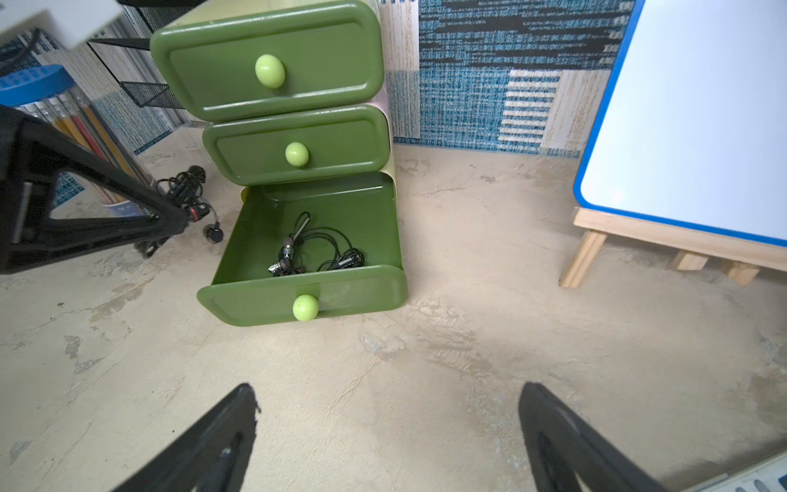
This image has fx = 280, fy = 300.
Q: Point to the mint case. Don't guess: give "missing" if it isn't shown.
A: missing
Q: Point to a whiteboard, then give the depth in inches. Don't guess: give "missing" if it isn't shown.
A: (703, 106), 7.8 inches
